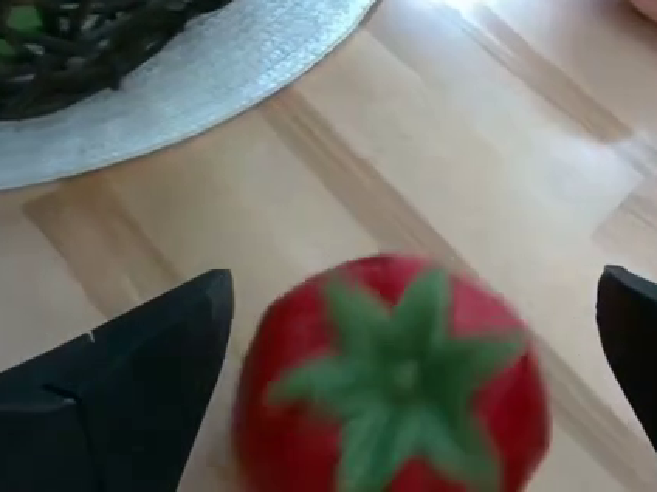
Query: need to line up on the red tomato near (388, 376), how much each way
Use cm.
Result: 0.8 cm to the left; 1.6 cm down
